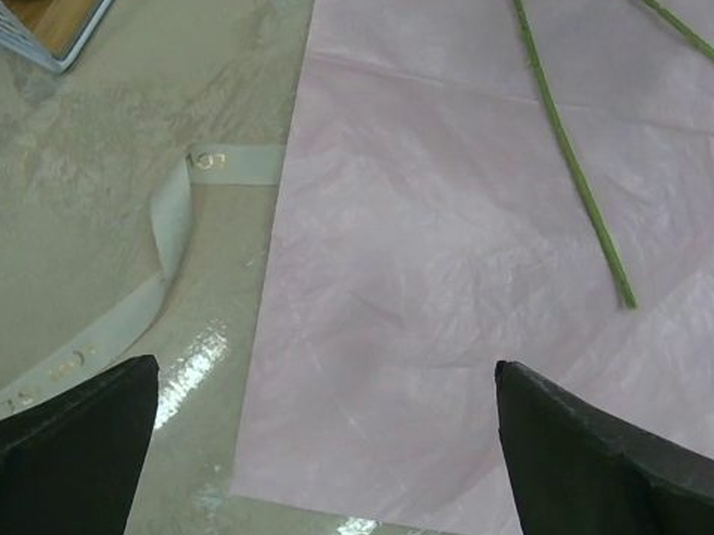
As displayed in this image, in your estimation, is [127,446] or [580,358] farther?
[580,358]

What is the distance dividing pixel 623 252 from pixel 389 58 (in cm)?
18.9

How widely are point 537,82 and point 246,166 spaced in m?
0.190

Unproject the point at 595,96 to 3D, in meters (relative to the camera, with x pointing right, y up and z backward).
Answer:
(0.152, 0.109, -0.370)

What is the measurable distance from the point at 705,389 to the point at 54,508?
37.2cm

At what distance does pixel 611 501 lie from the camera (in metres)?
0.083

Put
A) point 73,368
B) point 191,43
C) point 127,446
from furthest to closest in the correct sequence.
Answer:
point 191,43, point 73,368, point 127,446

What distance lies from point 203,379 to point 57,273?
10.7 cm

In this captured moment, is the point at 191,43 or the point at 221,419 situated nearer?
the point at 221,419

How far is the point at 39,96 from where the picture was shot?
1.153ft

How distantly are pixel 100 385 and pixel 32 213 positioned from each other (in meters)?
0.270

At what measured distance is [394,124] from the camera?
36.0 centimetres

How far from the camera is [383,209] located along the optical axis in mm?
353

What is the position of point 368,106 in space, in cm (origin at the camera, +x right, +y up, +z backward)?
(0.7, 9.9, -36.0)

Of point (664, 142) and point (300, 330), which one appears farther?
point (664, 142)

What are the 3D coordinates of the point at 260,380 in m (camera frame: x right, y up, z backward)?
(-0.056, -0.066, -0.338)

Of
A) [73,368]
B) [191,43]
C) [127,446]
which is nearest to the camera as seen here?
[127,446]

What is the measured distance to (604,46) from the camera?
1.226ft

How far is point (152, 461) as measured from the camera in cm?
33.2

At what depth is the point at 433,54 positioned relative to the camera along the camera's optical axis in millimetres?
367

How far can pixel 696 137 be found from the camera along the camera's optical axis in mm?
371

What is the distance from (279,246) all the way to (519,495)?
242 millimetres

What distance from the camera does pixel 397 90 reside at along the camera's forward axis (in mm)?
362
